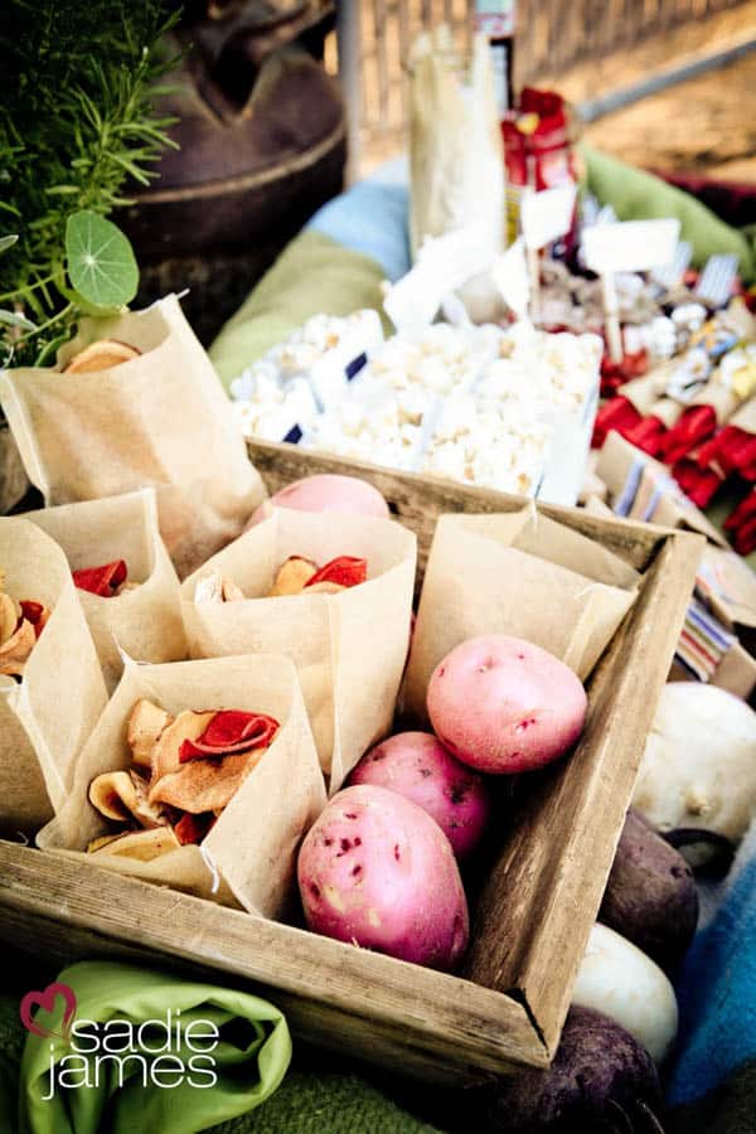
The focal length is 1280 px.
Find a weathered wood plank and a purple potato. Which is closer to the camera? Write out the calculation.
Weathered wood plank: pixel (582, 810), depth ≈ 52.8 cm
Purple potato: pixel (650, 895), depth ≈ 64.0 cm
Comparison: 52.8 < 64.0
Answer: weathered wood plank
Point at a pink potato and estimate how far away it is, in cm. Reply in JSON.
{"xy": [383, 878], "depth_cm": 51.6}
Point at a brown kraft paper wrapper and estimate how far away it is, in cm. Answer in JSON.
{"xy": [253, 808], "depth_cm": 51.3}
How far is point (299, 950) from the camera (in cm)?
48.2
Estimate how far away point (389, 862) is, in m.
0.520
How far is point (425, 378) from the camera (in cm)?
87.4
